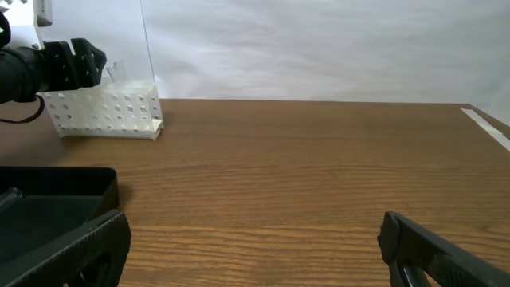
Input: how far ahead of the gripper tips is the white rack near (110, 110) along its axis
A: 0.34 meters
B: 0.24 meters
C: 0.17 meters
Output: A: 0.34 meters
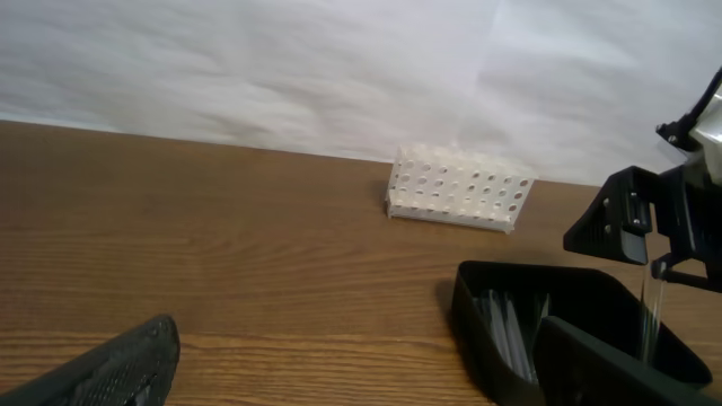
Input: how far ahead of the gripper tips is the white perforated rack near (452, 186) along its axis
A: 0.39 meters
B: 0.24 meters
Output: A: 0.39 meters
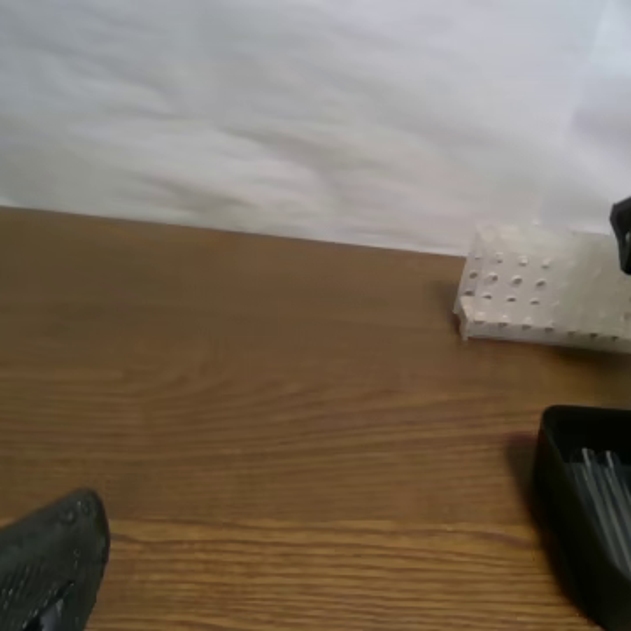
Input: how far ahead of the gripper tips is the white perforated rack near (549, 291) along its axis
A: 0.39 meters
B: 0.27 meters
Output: A: 0.39 meters
